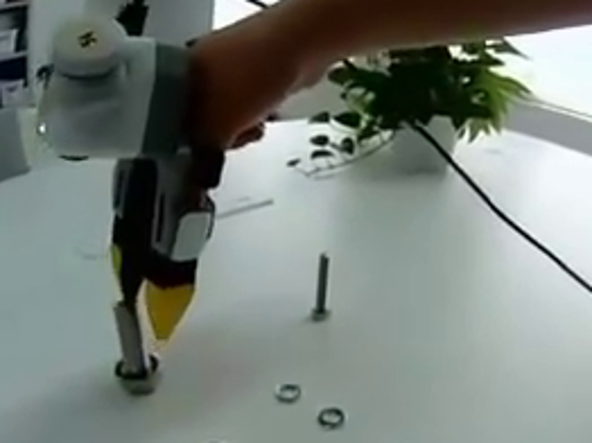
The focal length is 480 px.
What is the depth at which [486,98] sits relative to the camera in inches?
36.78

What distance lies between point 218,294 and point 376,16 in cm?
30.2

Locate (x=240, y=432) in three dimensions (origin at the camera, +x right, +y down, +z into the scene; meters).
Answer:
(-0.037, 0.133, 0.284)

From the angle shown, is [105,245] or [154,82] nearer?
[154,82]

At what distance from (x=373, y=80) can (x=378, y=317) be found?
626 mm

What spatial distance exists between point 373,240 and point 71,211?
1.539ft

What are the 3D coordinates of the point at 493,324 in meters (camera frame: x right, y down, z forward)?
(0.190, 0.092, 0.424)

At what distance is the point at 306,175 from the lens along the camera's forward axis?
899 mm

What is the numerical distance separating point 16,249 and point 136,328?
0.38m

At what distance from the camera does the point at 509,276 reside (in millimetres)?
532

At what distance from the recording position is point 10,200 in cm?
80.3

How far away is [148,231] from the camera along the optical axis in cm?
31.6

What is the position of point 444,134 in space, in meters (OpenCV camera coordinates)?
(0.299, -0.192, 0.958)

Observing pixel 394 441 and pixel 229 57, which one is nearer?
pixel 229 57

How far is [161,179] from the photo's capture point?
0.875 feet

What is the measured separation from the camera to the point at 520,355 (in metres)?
0.38

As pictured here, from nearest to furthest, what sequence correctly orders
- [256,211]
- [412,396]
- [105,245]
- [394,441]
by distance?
[394,441] < [412,396] < [105,245] < [256,211]

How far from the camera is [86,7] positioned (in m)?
4.26

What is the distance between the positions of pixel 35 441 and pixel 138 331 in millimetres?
107

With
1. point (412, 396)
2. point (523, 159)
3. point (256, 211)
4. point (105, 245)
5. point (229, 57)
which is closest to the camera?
point (229, 57)

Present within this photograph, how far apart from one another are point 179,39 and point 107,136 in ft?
15.06

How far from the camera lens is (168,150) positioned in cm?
25.2

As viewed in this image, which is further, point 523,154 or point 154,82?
point 523,154
